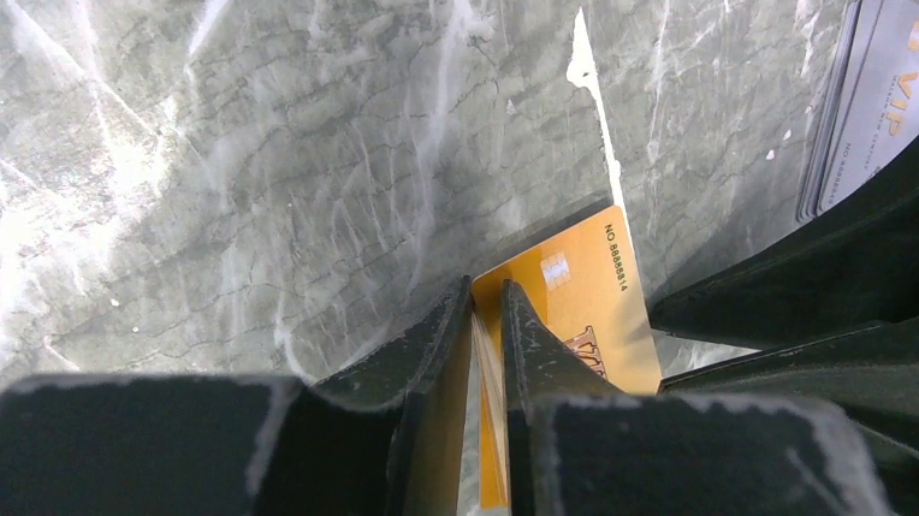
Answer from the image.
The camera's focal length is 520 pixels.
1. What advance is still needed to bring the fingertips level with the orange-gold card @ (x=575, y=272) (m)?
0.012 metres.
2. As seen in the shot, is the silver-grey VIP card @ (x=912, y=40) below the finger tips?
No.
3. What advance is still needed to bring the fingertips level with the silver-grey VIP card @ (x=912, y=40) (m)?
0.114 metres.
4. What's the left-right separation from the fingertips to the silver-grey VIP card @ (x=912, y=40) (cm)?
Right 17.0 centimetres.
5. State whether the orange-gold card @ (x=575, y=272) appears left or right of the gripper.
Right.
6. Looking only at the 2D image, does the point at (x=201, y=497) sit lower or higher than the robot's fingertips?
Lower.
